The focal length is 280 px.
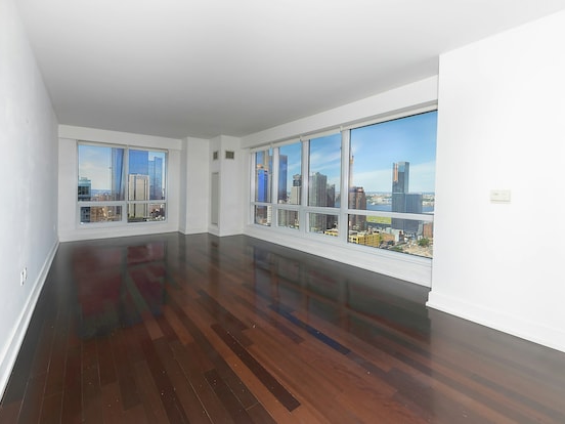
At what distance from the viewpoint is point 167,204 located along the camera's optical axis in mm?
7780

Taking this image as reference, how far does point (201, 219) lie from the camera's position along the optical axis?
306 inches

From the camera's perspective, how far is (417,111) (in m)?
3.73

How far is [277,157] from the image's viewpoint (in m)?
6.59

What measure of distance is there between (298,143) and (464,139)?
11.9ft

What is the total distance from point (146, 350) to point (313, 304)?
1620 mm

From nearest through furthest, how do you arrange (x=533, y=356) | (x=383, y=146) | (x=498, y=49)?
(x=533, y=356)
(x=498, y=49)
(x=383, y=146)

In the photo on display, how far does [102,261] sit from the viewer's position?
4.65 m

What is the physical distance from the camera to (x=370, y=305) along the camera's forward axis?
301 cm

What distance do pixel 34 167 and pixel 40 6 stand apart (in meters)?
1.71

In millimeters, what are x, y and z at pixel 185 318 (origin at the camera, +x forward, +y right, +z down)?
(2672, -904, 994)

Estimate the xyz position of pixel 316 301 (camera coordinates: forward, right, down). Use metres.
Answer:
(3.11, 0.39, 0.99)

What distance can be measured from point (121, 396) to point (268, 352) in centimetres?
95

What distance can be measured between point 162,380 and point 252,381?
0.57 m

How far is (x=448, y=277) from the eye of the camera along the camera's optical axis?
2901 mm

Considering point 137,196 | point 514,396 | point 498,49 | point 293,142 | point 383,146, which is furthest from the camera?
point 137,196

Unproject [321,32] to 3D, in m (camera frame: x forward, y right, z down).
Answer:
(2.52, 0.36, -1.61)

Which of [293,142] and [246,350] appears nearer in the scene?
[246,350]

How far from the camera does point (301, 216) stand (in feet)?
19.2

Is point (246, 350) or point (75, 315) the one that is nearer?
point (246, 350)

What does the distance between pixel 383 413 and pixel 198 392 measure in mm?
1079

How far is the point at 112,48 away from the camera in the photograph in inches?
114

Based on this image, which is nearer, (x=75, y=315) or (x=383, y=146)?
(x=75, y=315)
